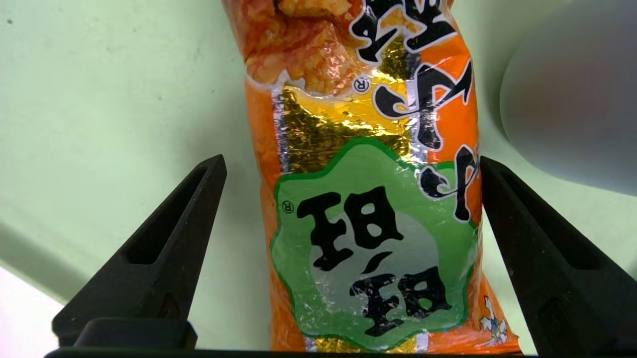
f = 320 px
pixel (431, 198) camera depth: 0.091 metres
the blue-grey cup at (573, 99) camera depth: 0.090 metres
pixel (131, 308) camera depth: 0.062 metres
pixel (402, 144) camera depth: 0.088 metres
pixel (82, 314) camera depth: 0.061 metres
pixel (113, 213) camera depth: 0.145 metres
